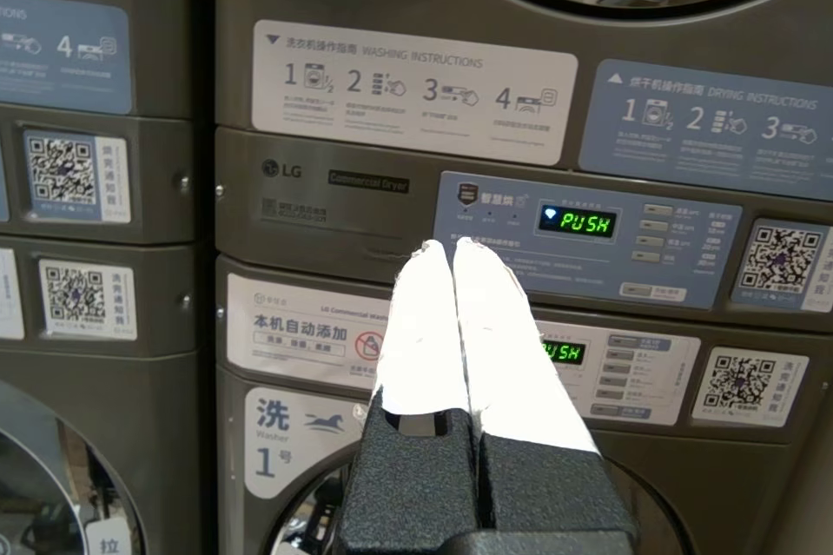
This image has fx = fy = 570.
If tape were laid horizontally from the left edge of the picture, which would it reach using less tape, the display or the QR-code sticker near (x=87, y=290)?
Answer:
The QR-code sticker
Approaching the display to sweep it apart from the QR-code sticker near (x=87, y=290): come at it from the right or left, in camera terms?
Answer:
Left
Say the QR code sticker near (x=782, y=253) is blown rightward. Does it drift toward the middle or the edge of the image?
Answer:
The edge
